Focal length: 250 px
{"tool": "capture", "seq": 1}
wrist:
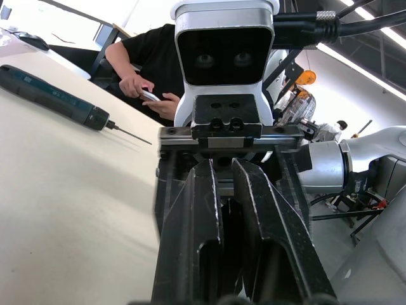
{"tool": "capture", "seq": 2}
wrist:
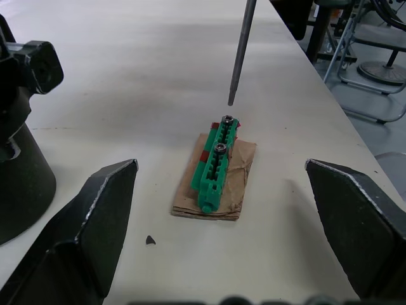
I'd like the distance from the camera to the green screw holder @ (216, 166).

4.2 inches

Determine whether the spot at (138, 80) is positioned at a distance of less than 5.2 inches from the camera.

no

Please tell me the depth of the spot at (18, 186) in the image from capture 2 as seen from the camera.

3.5 inches

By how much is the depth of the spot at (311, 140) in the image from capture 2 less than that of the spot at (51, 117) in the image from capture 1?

10.3 inches

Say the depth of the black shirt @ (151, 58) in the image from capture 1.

43.2 inches

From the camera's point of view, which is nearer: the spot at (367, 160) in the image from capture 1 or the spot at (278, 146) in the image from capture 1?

the spot at (278, 146) in the image from capture 1

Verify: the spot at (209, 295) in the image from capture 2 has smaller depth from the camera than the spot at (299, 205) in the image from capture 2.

yes

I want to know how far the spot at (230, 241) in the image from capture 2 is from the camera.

3.7 inches

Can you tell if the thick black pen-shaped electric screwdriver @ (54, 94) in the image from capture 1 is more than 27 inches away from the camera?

no

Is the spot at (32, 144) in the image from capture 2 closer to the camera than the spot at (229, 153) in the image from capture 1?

yes

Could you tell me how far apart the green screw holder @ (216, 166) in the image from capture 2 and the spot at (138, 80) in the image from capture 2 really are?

4.5 inches

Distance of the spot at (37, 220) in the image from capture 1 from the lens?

9.6 inches

